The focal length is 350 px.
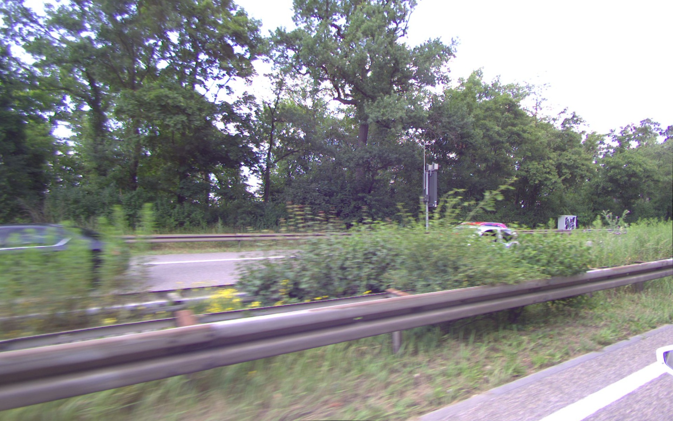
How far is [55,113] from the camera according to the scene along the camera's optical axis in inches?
1142

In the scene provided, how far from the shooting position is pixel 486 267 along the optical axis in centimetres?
379

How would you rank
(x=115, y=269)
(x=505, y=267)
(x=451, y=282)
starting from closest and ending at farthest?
(x=115, y=269) < (x=451, y=282) < (x=505, y=267)

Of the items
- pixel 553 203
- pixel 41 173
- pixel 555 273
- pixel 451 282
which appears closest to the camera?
pixel 451 282

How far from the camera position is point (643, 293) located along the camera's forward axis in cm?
625

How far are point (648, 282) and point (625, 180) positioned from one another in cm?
3852

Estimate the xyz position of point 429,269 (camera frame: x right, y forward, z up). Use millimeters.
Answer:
(1016, 3889, -609)

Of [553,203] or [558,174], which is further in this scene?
[553,203]

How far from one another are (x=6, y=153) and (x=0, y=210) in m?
3.21

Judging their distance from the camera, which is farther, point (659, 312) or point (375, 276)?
point (659, 312)

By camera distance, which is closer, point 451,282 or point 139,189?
point 451,282

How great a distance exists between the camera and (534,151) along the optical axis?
29.6 metres

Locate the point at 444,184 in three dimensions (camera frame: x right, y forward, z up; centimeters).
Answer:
(919, 2991, 240)

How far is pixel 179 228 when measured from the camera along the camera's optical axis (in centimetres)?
1821

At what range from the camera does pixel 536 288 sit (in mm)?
4380

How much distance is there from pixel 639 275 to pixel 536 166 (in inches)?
981

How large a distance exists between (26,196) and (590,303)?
827 inches

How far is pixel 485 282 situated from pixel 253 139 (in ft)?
54.9

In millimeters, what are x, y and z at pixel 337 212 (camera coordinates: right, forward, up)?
(-91, 23505, 31)

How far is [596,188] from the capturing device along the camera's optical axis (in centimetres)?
3797

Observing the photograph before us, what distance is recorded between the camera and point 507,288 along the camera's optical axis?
3942 millimetres

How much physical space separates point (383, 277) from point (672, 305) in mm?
4961

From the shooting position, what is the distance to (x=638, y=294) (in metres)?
6.08
